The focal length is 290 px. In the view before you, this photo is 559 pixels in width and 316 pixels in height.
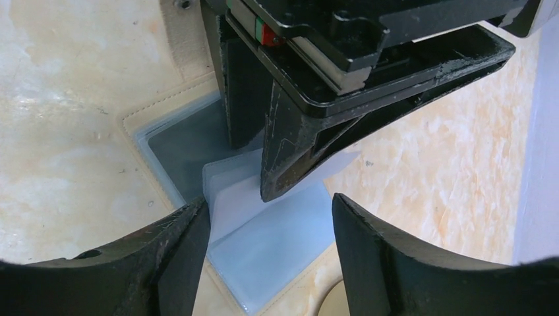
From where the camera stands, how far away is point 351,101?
7.8 centimetres

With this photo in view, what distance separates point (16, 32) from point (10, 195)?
0.230 ft

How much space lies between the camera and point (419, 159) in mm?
297

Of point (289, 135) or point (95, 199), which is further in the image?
point (95, 199)

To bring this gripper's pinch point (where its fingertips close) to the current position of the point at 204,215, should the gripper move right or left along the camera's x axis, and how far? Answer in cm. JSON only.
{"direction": "left", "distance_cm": 3.0}

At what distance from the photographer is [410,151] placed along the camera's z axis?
0.937 feet

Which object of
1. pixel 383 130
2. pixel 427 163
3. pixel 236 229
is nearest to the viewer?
pixel 236 229

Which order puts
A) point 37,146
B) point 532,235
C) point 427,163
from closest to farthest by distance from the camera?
point 37,146 < point 427,163 < point 532,235

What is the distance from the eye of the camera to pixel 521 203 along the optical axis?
0.47 metres

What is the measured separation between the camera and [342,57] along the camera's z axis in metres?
0.07

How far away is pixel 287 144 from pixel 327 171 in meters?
0.13

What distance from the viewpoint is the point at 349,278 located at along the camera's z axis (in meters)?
0.12

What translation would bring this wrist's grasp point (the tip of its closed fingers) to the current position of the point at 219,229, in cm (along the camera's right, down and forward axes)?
(-3.2, 2.1, 2.0)

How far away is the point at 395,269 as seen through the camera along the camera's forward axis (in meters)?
0.07

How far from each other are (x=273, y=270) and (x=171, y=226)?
0.418 ft

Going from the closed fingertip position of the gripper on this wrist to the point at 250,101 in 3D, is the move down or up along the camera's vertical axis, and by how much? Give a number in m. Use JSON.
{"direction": "up", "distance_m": 0.051}

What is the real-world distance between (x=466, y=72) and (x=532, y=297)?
87 mm

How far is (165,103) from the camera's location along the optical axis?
6.12 inches

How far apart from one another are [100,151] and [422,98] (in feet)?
0.49

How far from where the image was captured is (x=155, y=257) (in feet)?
0.25

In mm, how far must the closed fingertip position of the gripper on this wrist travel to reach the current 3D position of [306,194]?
70

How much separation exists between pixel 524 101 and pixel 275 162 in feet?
1.72

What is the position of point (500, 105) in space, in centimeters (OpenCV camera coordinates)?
(31.3, -7.8, 39.9)

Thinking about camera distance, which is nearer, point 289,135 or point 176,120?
point 289,135

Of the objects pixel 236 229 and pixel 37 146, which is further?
pixel 236 229

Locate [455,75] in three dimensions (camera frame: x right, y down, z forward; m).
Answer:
(0.061, -0.030, 0.099)

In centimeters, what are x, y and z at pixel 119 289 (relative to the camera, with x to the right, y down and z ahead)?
(-3.4, 2.8, 6.0)
